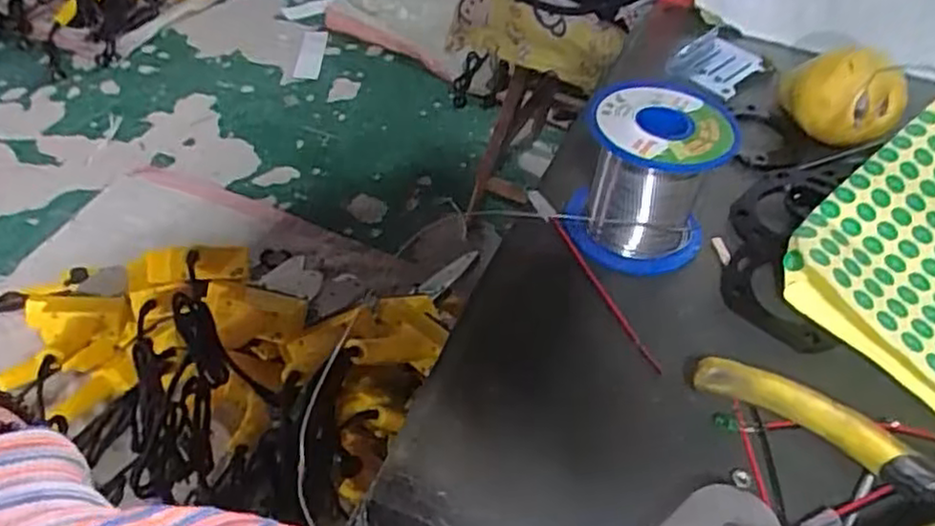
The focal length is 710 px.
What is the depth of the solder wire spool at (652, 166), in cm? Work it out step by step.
Opposite edges: (673, 83), (628, 273)
Physical span ≈ 9.2 cm
Span in pixels = √((673 - 628)² + (273 - 83)²) = 195 px
Distance = focal length × physical span / span in pixels = 710 × 9.2 / 195 = 33.5 cm
